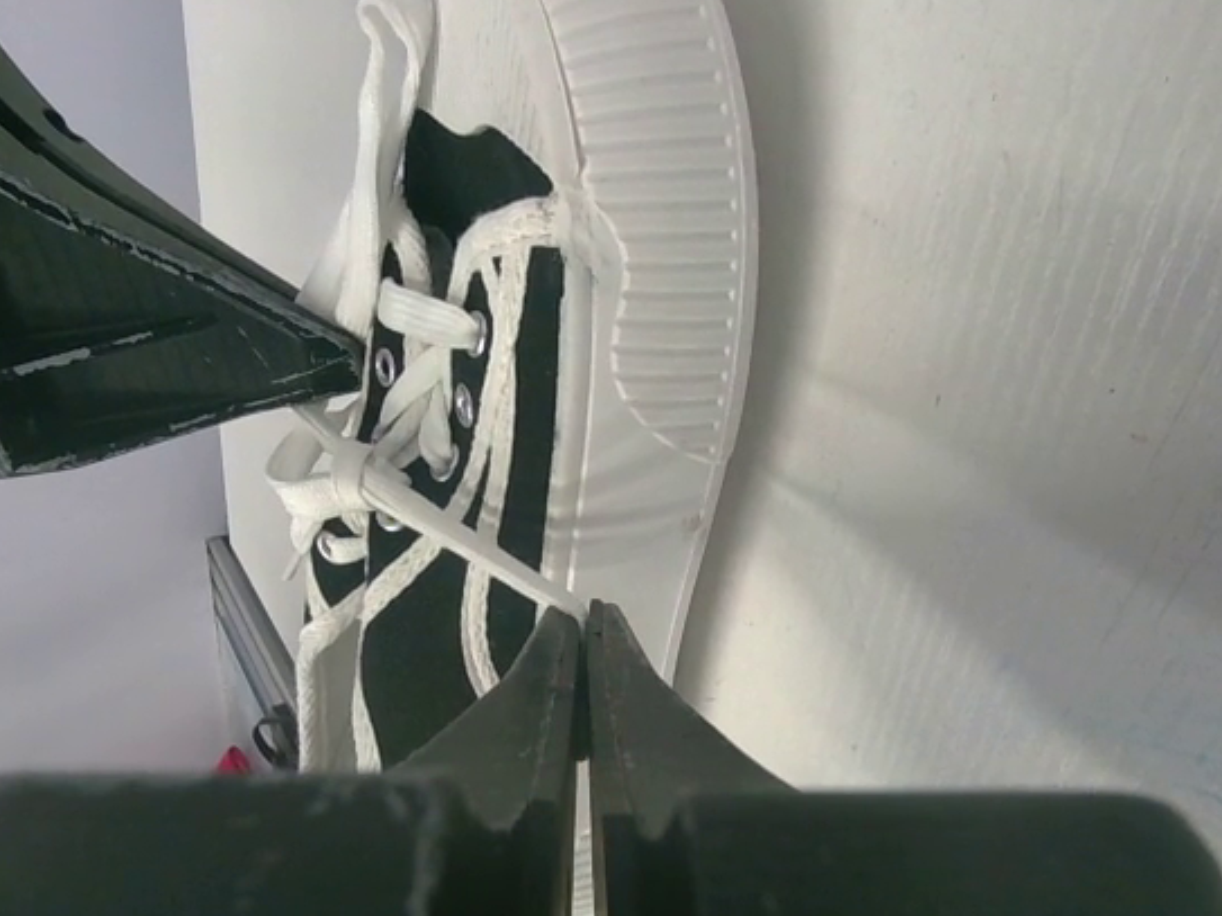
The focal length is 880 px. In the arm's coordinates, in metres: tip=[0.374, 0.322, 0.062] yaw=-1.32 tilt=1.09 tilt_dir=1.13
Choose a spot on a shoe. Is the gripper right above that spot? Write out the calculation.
Shoe: pixel (538, 262)
Going straight down, the gripper lands at: (756, 579)
Error right in the picture: about -0.013 m
Error up in the picture: about 0.059 m
Picture right, in the arm's axes = (cos(yaw), sin(yaw)) = (cos(-1.32), sin(-1.32)) = (0.248, -0.969)
Picture up, in the arm's axes = (-sin(yaw), cos(yaw)) = (0.969, 0.248)
Move = error right * picture right + error up * picture up = -0.013 * (0.248, -0.969) + 0.059 * (0.969, 0.248) = (0.054, 0.027) m
New position = tip + move = (0.374, 0.322) + (0.054, 0.027) = (0.428, 0.349) m
Distance to move = sqrt(0.054^2 + 0.027^2) = 0.060 m
Lined up (within 0.02 m)? 0.060 >= 0.02, so no
